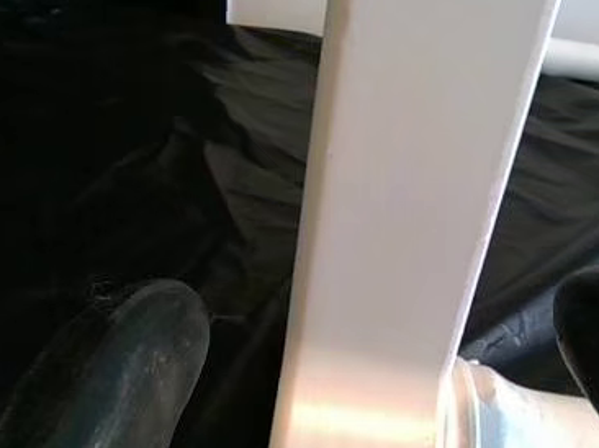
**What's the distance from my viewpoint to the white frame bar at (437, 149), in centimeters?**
12.2 cm

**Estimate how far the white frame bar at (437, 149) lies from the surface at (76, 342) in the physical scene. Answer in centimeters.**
7.5 cm

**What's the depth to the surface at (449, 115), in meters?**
0.119 m

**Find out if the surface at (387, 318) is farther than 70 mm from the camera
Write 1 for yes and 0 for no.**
1

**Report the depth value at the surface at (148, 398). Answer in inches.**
3.0 in

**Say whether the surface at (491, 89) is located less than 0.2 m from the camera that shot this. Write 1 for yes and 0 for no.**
1

